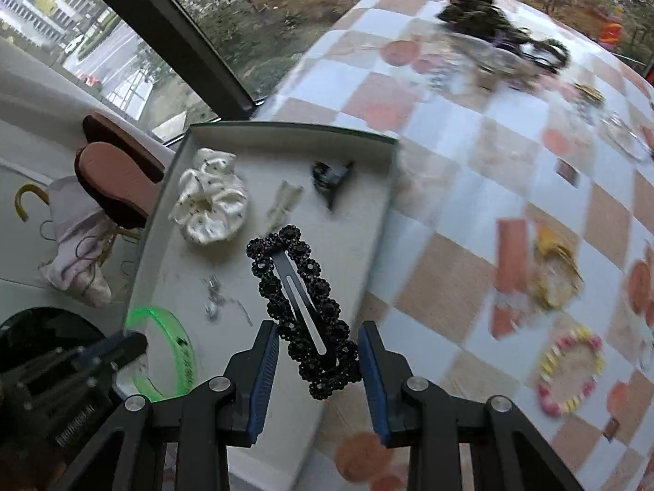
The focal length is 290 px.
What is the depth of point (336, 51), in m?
0.274
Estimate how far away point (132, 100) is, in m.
1.944
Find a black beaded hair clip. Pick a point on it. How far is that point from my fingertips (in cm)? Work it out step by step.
Where the fingertips would meet: at (319, 337), depth ≈ 12.9 cm
Black beaded hair clip: at (328, 372), depth ≈ 11.8 cm
Forward = object depth - fingertip depth = 11.8 - 12.9 = -1.1 cm
Right of the fingertips ≈ 0.4 cm
Down from the fingertips ≈ 1.3 cm
Straight-line distance = sqrt(forward^2 + right^2 + down^2) = sqrt((-1.1)^2 + 0.4^2 + 1.3^2) = 1.7 cm
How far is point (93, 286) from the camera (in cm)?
44.1
